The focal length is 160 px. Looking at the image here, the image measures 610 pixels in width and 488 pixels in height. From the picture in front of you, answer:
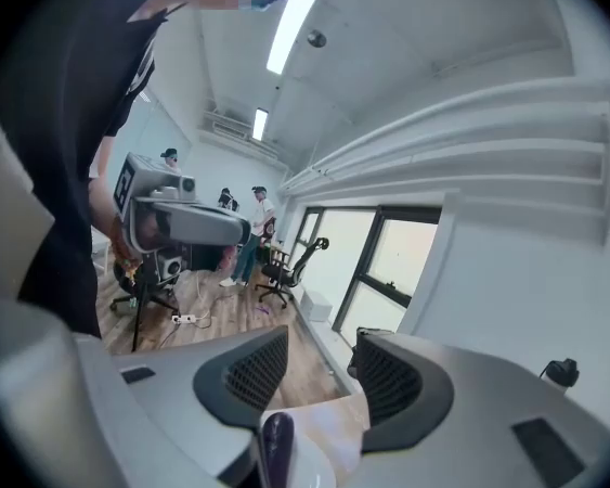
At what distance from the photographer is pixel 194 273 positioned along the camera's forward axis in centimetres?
238.2

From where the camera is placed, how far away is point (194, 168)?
3821mm

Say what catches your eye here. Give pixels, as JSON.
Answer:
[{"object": "purple eggplant", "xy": [275, 452]}, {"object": "white bowl", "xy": [319, 473]}]

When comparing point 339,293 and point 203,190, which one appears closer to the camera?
point 339,293

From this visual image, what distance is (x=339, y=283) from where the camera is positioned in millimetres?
2306

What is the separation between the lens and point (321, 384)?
1.192 m

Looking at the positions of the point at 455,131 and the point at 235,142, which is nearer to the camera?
the point at 455,131

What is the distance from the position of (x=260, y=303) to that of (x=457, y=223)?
246.9 cm

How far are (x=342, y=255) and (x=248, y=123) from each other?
4.049 m

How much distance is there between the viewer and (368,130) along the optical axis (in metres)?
1.855

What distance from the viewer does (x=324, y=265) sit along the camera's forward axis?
2.827 meters

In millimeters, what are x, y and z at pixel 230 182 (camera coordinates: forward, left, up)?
(4210, 2065, 1667)

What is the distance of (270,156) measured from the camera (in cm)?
421.2

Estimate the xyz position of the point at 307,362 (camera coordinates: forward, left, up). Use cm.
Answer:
(143.3, 0.2, -119.2)

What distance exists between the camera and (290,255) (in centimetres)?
433.2

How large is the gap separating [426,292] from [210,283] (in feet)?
8.782

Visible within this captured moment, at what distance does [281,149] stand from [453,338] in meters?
5.041

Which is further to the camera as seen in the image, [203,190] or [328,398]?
[203,190]
